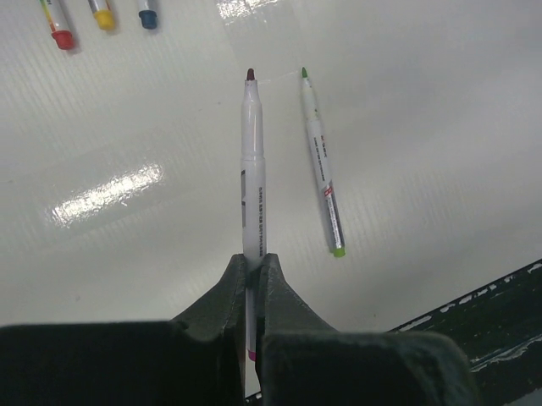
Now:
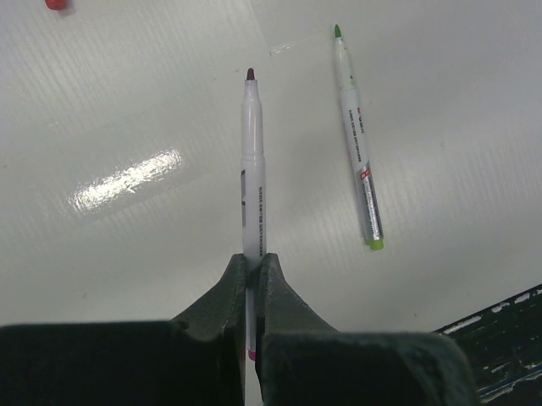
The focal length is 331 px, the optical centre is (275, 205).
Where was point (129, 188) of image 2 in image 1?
[122, 201]
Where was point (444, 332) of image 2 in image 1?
[400, 330]
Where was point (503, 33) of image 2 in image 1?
[440, 77]
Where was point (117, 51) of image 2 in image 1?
[116, 84]
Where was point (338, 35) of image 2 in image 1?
[304, 75]
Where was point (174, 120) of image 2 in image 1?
[164, 144]
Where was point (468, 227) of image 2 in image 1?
[418, 238]
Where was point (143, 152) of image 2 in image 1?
[136, 171]
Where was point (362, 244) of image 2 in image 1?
[327, 251]
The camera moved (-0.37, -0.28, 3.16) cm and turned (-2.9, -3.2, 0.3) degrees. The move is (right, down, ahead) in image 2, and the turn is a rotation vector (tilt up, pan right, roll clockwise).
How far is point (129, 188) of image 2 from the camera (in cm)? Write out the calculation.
Match in image 1: (122, 201)
Lens distortion: small
With the camera's turn undone = (122, 201) rotated by (2.9, 3.2, -0.3) degrees = (144, 185)
Shift in x = 144 - 129 = 15 px
Pixels from centre = 144 - 275 = -131 px
Depth = (focal length * move right - pixels from centre * move ahead) / shift = (331 * (-0.37) - (-131) * 3.16) / 15 = (-122.47 - (-413.96)) / 15 = 291.49 / 15 = 19.4 cm
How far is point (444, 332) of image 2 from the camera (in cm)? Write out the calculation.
Match in image 1: (400, 330)
Lens distortion: small
With the camera's turn undone = (400, 330) rotated by (2.9, 3.2, -0.3) degrees = (420, 313)
Shift in x = 420 - 444 = -24 px
Pixels from centre = 420 - 275 = 145 px
Depth = (focal length * move right - pixels from centre * move ahead) / shift = (331 * (-0.37) - 145 * 3.16) / (-24) = (-122.47 - 458.2) / (-24) = -580.67 / (-24) = 24.2 cm
